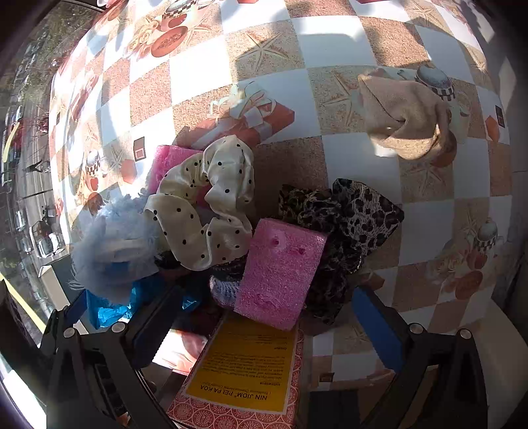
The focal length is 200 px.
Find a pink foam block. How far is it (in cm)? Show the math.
Location: (280, 270)
Edges: (246, 263), (310, 284)
Apparent size = √((310 - 246)² + (284 - 263)²) = 67 px
True size ≈ 4.3 cm
Depth = focal length · true size / apparent size = 200 · 4.3 / 67 = 12.8 cm
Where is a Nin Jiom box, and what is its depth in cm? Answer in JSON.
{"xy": [244, 373], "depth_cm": 10.6}
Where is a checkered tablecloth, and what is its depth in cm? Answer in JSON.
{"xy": [204, 76], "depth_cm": 14.8}
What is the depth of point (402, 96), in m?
0.082
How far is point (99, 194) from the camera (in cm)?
21.5
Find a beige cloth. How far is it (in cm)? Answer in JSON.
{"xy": [409, 118], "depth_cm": 8.4}
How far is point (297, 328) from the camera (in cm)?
14.0
